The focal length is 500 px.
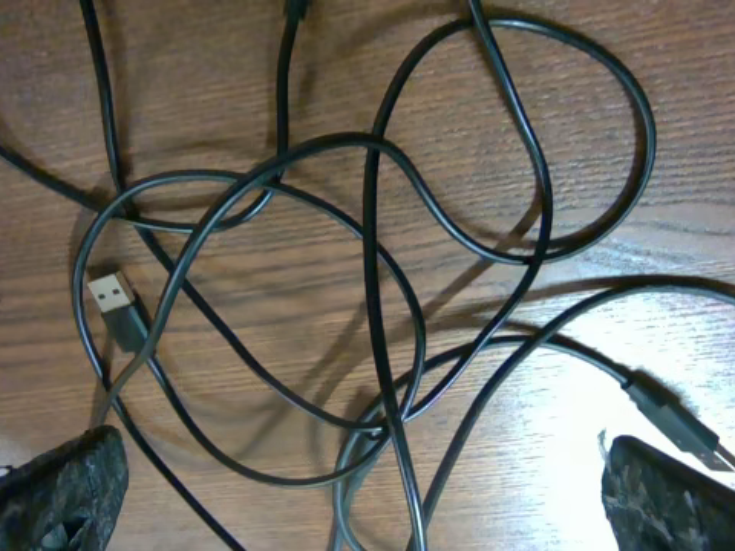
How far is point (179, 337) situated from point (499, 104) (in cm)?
14.0

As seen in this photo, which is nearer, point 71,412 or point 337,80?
point 337,80

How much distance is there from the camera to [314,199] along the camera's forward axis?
0.538 ft

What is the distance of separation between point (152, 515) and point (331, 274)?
146mm

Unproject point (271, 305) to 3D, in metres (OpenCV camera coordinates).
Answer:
(-0.035, 0.011, 0.182)

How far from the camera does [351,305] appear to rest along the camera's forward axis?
0.592 feet

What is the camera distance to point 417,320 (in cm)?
17.7

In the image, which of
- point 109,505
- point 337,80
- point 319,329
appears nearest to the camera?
point 109,505

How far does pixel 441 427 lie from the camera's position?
0.198 m

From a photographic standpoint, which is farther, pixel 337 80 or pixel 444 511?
pixel 444 511

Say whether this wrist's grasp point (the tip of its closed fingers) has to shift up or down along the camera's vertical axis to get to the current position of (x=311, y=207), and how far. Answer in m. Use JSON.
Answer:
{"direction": "up", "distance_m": 0.058}

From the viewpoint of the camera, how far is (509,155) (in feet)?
0.520

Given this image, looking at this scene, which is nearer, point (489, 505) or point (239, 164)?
point (239, 164)

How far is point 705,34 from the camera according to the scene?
0.143 m

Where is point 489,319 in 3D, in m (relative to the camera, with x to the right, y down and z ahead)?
(0.044, 0.016, 0.180)

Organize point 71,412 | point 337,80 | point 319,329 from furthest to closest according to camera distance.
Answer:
point 71,412 > point 319,329 > point 337,80

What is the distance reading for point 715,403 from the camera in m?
0.188

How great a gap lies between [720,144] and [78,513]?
19.1 cm

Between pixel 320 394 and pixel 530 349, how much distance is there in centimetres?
8.1

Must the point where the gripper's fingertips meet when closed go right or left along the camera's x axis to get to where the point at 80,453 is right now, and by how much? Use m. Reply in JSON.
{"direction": "left", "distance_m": 0.047}

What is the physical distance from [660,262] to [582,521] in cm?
12.0

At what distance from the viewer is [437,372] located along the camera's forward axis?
188 mm

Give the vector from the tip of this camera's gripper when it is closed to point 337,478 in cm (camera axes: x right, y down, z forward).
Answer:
(-1.2, 4.9, 11.0)

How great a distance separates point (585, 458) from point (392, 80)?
0.540ft

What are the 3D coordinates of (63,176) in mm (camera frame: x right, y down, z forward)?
(-103, -34, 168)

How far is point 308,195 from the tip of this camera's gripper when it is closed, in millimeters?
94

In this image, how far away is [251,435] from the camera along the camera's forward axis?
204 millimetres
